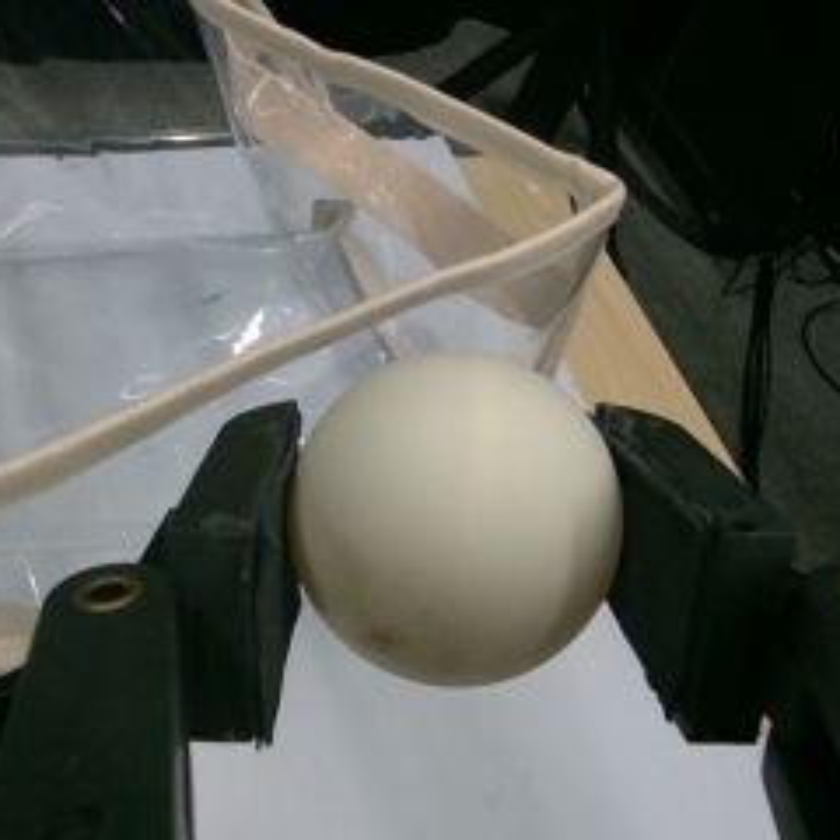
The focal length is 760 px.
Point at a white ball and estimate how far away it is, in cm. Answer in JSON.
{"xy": [453, 516], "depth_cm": 7.9}
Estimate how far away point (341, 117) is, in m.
0.289
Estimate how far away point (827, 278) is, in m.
1.548
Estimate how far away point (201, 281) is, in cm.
40.3
